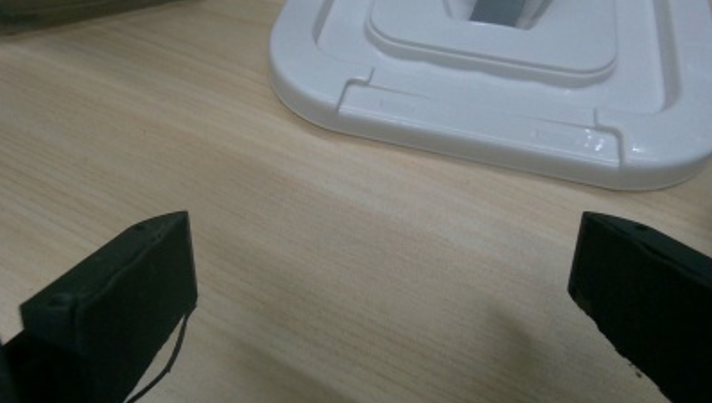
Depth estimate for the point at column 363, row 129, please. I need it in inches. 5.5
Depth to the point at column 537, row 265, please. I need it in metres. 0.118
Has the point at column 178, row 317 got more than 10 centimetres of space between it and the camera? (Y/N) N.
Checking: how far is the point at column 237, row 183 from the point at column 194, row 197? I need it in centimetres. 1.5
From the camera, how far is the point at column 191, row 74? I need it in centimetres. 15.9
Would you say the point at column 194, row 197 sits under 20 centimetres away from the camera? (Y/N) Y.
